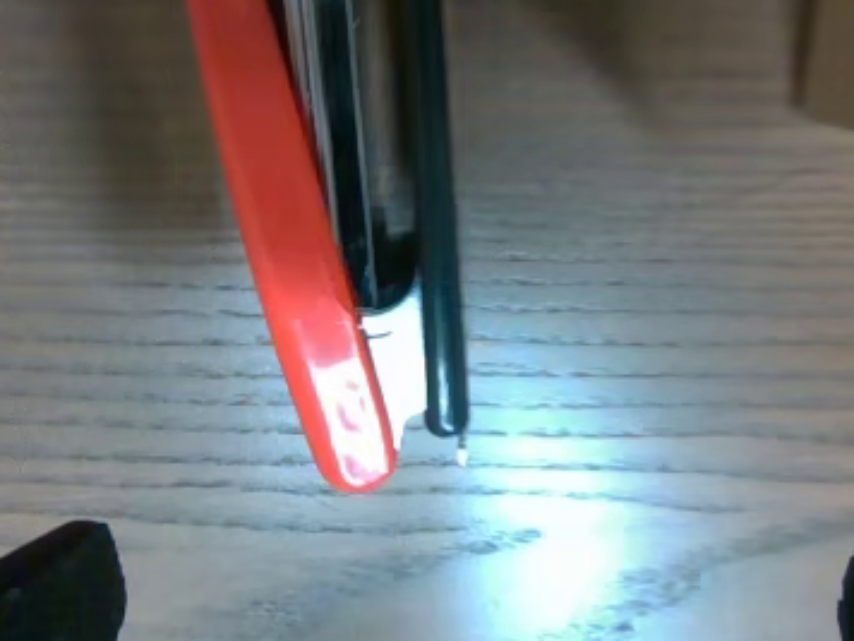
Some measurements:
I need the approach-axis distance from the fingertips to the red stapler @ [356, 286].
about 0.050 metres
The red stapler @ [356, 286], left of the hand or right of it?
left
